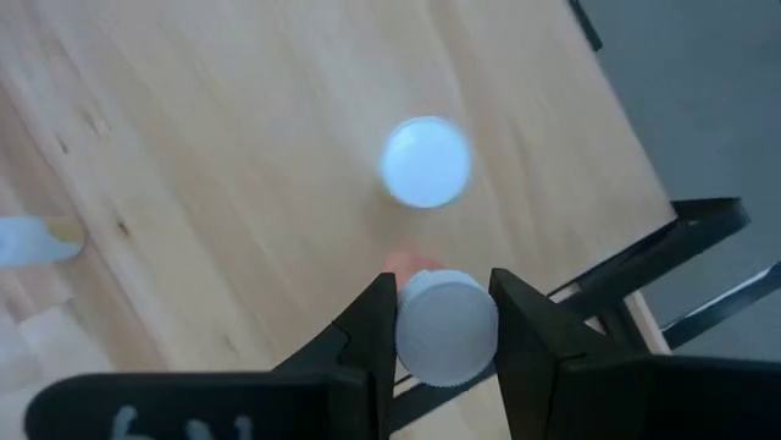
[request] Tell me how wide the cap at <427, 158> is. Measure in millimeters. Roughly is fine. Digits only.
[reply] 25
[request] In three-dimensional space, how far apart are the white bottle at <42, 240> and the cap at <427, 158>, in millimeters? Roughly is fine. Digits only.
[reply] 289
